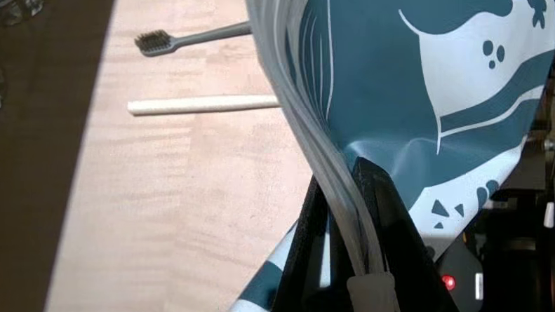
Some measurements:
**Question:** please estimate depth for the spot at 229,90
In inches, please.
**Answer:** 12.3 inches.

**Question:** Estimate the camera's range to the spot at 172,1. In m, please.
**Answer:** 0.345 meters.

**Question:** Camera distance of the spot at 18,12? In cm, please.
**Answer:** 35.4 centimeters.

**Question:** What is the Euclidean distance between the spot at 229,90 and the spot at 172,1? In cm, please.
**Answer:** 8.7 centimeters.

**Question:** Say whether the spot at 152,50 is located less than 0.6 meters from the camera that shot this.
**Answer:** Yes.

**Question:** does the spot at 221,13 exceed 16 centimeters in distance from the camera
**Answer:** Yes.

